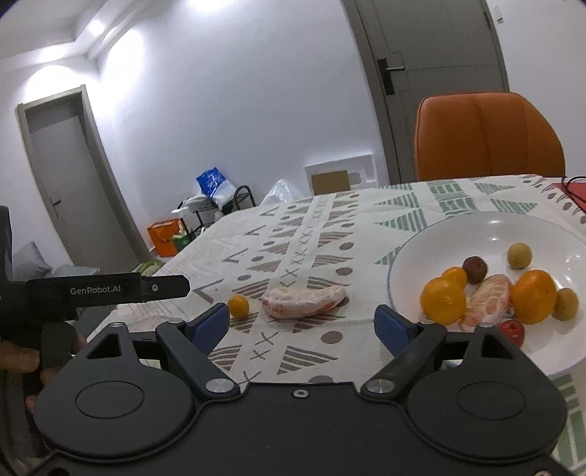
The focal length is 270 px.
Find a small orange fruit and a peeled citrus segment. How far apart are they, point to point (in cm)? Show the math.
Small orange fruit: at (238, 306), depth ≈ 27.7 cm
Peeled citrus segment: at (304, 300), depth ≈ 25.4 cm
Offset in the image plane ≈ 7.0 cm
Depth offset = 27.7 - 25.4 = 2.3 cm
Straight-line distance = sqrt(offset in the image plane^2 + depth offset^2) = sqrt(7.0^2 + 2.3^2) = 7.4 cm
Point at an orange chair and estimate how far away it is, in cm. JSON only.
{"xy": [487, 136], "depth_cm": 59.2}
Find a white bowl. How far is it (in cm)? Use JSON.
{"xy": [440, 238], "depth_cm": 25.3}
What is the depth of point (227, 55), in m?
1.503
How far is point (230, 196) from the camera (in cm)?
190.5
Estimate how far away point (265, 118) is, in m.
1.687
